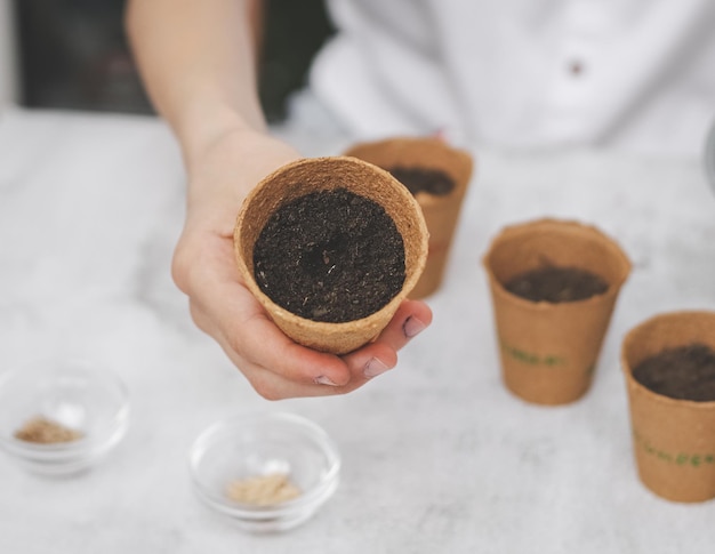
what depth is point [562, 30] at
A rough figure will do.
Roughly 935 mm
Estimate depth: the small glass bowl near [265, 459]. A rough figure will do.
Roughly 721 mm
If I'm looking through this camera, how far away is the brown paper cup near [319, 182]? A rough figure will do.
Roughly 616 mm
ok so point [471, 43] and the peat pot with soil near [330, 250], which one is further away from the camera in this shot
Point [471, 43]
